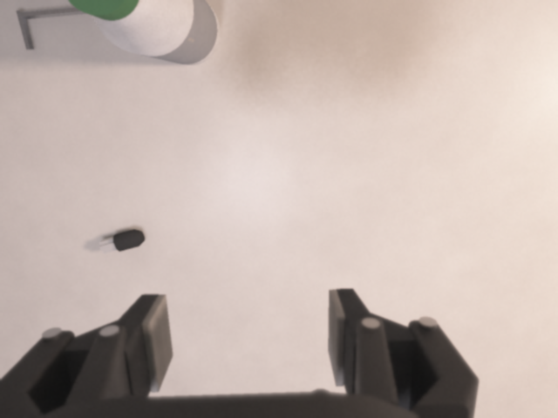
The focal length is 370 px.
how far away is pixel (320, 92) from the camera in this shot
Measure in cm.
Approximately 31.5cm.
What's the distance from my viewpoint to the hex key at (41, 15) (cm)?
Approximately 29.4cm.
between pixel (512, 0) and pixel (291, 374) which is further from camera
Pixel (291, 374).
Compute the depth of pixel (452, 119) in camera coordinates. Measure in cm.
Approximately 32.0cm.
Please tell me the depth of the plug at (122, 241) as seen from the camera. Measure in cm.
Approximately 34.3cm.
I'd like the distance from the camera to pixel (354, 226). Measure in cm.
Approximately 35.1cm.
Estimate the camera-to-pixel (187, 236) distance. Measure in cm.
Approximately 35.6cm.
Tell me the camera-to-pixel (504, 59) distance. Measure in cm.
Approximately 30.5cm.
